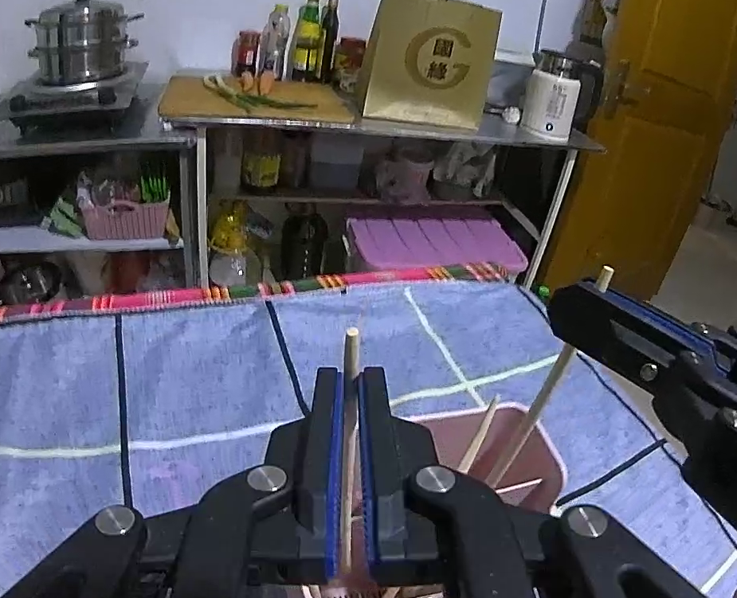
[request] Estimate depth: the surface at (289, 476). Give it in inches.
[reply] 3.3 inches.
[request] What distance separates the surface at (299, 403) from the camera in inches?
[reply] 17.0 inches.
[request] how far is it the surface at (577, 592) to the surface at (299, 403)
Give it in inches.
[reply] 15.3 inches.
[request] is the camera less than 4 inches away from the surface at (577, 592)
Answer yes or no.
[reply] Yes.
[request] What's farther from the viewpoint: the surface at (375, 436) or the surface at (622, 455)?
[reply] The surface at (622, 455).
[request] distance camera the surface at (463, 524)
Give it in inches.
[reply] 2.8 inches.
[request] What's the camera depth reading for the surface at (76, 394) in inches?
[reply] 15.1 inches.
